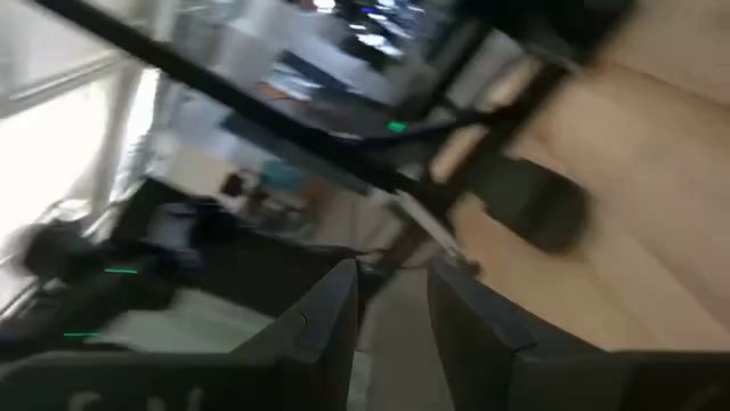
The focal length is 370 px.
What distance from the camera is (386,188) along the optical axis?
26.07 inches

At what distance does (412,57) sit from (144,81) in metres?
4.178

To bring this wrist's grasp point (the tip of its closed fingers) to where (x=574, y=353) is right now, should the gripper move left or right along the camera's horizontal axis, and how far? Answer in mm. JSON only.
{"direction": "right", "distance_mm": 23}

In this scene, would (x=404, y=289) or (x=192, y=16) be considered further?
(x=192, y=16)

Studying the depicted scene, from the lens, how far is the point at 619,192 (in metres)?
0.405

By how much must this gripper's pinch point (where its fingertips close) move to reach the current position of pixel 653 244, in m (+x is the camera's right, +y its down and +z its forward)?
(0.266, 0.016, 0.239)

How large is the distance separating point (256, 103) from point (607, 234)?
1.668 feet

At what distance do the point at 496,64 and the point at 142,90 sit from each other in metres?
4.544

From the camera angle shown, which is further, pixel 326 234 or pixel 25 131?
pixel 326 234

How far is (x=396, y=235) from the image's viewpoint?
790 mm

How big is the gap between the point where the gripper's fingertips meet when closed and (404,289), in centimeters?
241.2

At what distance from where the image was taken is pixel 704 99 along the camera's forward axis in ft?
1.206

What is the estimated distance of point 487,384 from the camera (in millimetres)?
69

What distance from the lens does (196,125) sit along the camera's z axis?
5.051 m

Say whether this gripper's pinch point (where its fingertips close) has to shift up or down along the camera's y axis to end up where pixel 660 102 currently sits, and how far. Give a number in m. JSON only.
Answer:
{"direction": "up", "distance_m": 0.137}

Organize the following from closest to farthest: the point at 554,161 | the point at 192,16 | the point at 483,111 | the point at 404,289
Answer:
the point at 554,161 → the point at 483,111 → the point at 404,289 → the point at 192,16

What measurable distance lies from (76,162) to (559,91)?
4.638 meters

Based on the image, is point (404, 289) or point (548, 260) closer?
point (548, 260)

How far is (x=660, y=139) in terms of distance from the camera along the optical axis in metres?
0.389

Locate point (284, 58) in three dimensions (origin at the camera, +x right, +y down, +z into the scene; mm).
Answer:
(-968, -1873, 4625)

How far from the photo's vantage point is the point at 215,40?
4.522 metres

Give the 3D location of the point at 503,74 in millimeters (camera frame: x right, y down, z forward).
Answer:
(280, -264, 727)

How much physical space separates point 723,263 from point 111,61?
176.68 inches

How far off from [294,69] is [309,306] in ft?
16.292

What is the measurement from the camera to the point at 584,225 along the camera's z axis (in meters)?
0.423

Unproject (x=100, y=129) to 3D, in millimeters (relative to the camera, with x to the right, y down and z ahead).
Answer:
(-2822, -852, 3966)

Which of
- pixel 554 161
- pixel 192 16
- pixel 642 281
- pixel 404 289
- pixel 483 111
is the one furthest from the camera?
pixel 192 16
